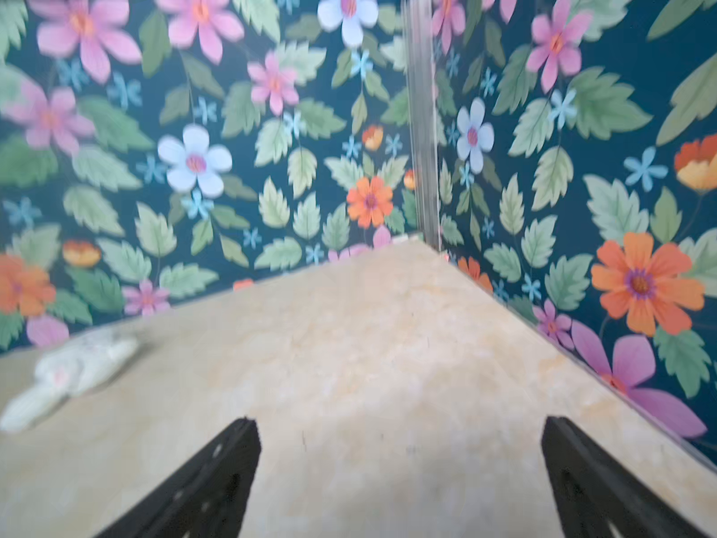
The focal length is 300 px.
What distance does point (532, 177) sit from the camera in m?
0.316

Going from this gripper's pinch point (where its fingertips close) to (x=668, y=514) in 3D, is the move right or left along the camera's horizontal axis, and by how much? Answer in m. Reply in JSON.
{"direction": "right", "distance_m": 0.049}

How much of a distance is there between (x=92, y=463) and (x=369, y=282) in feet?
1.079

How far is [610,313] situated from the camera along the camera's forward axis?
262mm

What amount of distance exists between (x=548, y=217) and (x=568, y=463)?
11.64 inches

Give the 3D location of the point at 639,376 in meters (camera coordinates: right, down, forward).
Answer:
(0.254, 0.091, 0.250)

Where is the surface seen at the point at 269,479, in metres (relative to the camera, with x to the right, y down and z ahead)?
(-0.064, 0.144, 0.233)

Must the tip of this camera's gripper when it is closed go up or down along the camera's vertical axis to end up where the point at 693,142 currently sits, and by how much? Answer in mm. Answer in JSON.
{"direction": "up", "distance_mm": 128}

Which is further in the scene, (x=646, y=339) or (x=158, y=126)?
(x=158, y=126)

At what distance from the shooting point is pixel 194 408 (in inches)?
12.03

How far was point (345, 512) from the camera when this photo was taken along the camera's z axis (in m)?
0.203

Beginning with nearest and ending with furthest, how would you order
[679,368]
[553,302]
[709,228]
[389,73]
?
[709,228]
[679,368]
[553,302]
[389,73]

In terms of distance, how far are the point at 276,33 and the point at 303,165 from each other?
0.551ft

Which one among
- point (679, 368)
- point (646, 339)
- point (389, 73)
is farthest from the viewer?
point (389, 73)

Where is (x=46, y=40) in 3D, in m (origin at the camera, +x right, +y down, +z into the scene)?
(-0.360, -0.248, 0.385)

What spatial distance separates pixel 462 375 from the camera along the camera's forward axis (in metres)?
0.280

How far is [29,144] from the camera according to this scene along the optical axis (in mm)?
419

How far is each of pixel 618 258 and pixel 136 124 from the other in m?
0.586

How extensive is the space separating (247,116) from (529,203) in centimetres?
40.9

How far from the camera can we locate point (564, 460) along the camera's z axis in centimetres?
7.5

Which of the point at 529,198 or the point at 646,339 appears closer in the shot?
the point at 646,339

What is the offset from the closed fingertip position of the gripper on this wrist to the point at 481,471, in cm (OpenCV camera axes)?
(7.7, 8.3, 11.0)

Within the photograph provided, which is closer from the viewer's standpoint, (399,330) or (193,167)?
(399,330)

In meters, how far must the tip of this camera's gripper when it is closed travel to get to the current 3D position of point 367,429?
0.173

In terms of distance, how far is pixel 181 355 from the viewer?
0.381 meters

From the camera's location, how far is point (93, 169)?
0.443 meters

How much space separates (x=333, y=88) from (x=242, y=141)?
0.526 ft
